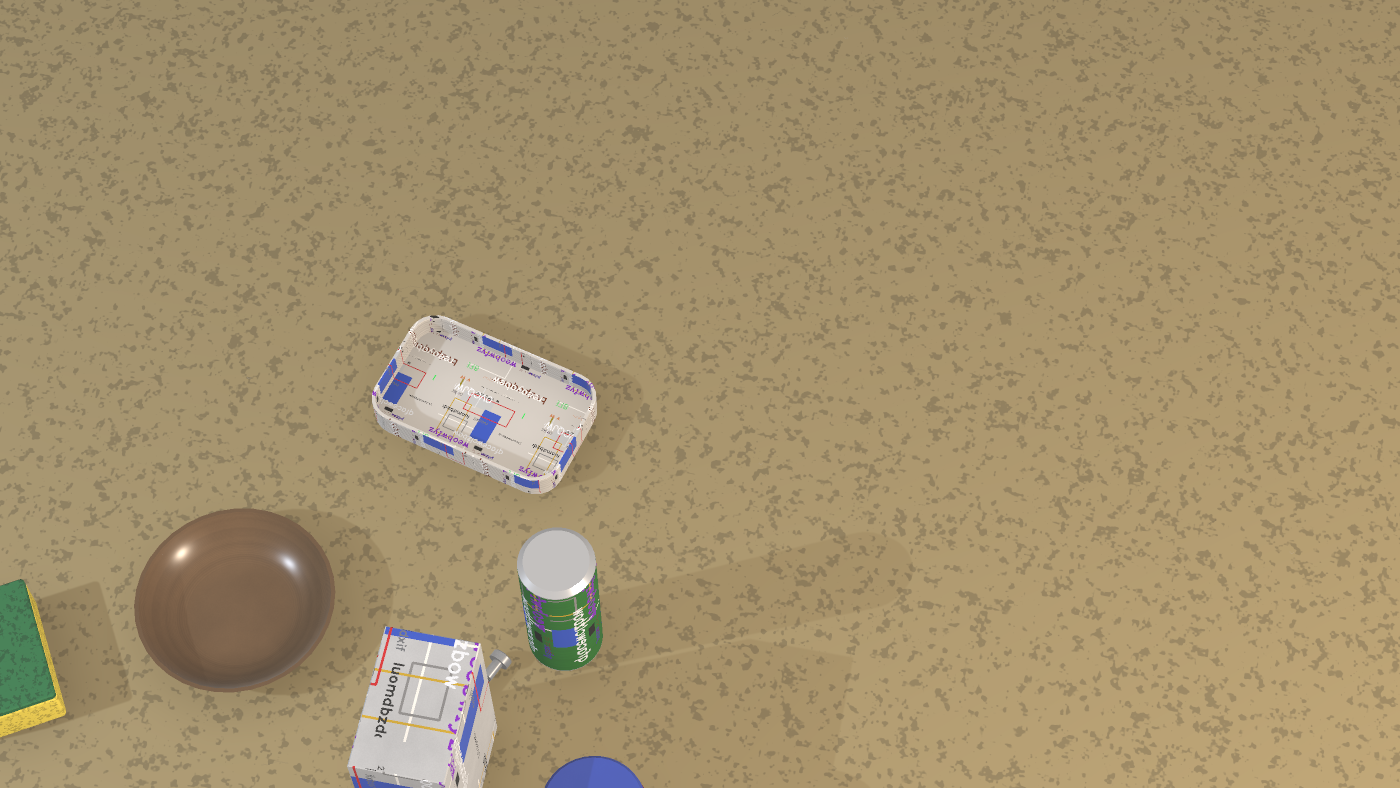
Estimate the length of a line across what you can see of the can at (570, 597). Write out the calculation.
Actual span ≈ 5.1 cm
Opposite edges: (523, 603), (598, 595)
Span in pixels = sqrt((598 - 523)^2 + (603 - 595)^2) = 75 px
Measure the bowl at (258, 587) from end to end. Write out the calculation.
Actual span ≈ 14.2 cm
Opposite edges: (143, 645), (325, 555)
Span in pixels = sqrt((325 - 143)^2 + (645 - 555)^2) = 203 px
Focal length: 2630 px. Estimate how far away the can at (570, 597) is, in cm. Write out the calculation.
Depth = focal length * actual span / span in pixels = 2630 * 5.1 / 75 = 178.8 cm
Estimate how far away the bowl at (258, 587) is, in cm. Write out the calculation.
Depth = focal length * actual span / span in pixels = 2630 * 14.2 / 203 = 184.0 cm
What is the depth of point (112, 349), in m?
1.990
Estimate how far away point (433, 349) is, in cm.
198.6
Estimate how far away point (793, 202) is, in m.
2.050
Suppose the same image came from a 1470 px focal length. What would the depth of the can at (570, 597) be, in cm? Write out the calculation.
Depth = focal length * actual span / span in pixels = 1470 * 5.1 / 75 = 100.0 cm
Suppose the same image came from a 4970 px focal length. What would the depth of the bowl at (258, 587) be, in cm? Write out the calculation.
Depth = focal length * actual span / span in pixels = 4970 * 14.2 / 203 = 347.7 cm
